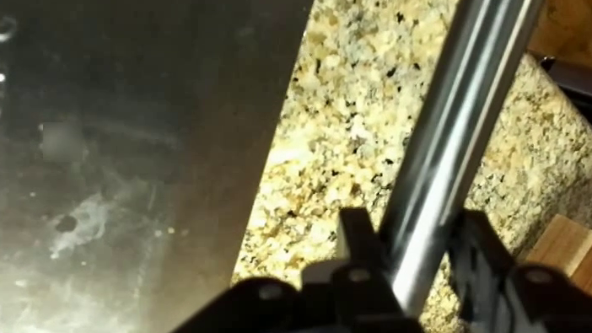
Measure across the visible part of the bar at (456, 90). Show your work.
Actual size ≈ 1.8 cm
Endpoints: (432, 82), (501, 107)
Apparent size = √((501 - 432)² + (107 - 82)²) = 73 px
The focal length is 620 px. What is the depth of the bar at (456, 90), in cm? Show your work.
Depth = focal length · actual size / apparent size = 620 · 1.8 / 73 = 15.3 cm
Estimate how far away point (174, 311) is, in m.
0.250
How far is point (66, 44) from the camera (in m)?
0.185
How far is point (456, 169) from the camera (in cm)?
15.3
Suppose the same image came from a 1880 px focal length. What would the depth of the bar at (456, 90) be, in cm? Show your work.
Depth = focal length · actual size / apparent size = 1880 · 1.8 / 73 = 46.4 cm
